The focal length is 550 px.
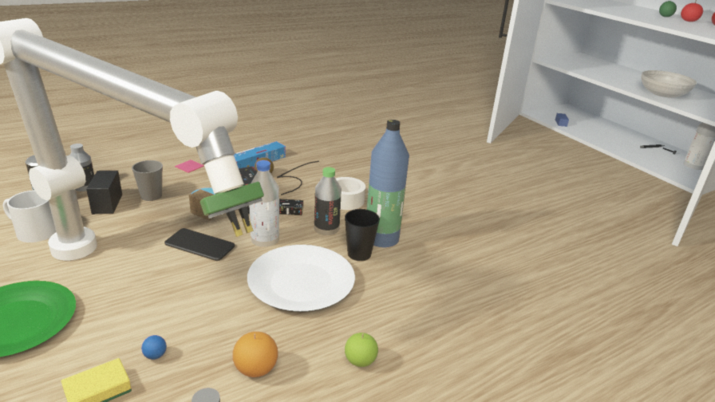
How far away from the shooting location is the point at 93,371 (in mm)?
924

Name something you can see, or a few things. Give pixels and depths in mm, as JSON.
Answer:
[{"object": "mug", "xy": [30, 218], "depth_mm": 1248}, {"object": "phone", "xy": [199, 244], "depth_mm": 1297}, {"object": "ball", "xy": [153, 347], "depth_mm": 970}, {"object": "box", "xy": [104, 192], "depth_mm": 1370}]

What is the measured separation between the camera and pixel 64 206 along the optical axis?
3.864ft

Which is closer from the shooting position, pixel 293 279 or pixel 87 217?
pixel 293 279

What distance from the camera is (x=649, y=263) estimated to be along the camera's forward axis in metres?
1.360

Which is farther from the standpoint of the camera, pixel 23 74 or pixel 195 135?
pixel 23 74

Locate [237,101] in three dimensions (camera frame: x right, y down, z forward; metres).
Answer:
(-0.473, -0.391, 2.166)

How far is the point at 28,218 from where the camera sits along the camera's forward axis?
4.090 feet

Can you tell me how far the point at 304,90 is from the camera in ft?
7.654

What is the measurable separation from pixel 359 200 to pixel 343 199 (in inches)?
1.83

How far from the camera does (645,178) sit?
70.36 inches

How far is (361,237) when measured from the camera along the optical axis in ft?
4.097

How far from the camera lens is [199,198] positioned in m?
1.392

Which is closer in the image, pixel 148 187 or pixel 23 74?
pixel 23 74

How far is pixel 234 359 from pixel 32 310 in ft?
1.465

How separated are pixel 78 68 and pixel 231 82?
56.44 inches

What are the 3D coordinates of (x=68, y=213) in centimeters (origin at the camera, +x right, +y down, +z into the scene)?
(-62.6, 2.7, 119.0)

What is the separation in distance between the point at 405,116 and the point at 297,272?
1084mm
